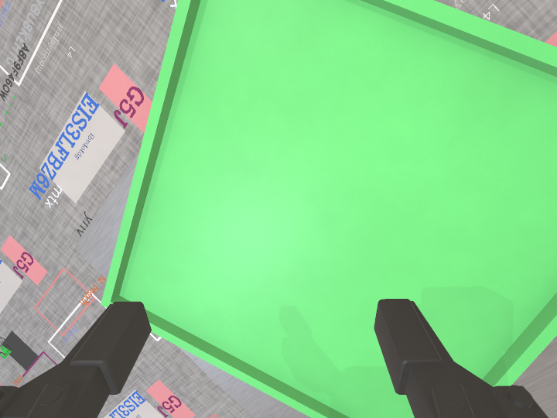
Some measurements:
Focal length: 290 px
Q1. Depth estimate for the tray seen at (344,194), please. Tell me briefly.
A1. Maybe 18.7cm.

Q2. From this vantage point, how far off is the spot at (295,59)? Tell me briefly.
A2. It's about 17.4cm away.

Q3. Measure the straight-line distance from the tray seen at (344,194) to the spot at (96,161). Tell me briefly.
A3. About 19.1cm, straight-line.

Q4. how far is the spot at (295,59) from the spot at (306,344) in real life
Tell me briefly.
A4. 19.9cm

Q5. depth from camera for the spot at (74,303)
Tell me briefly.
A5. The camera is 26.7cm from the spot at (74,303).

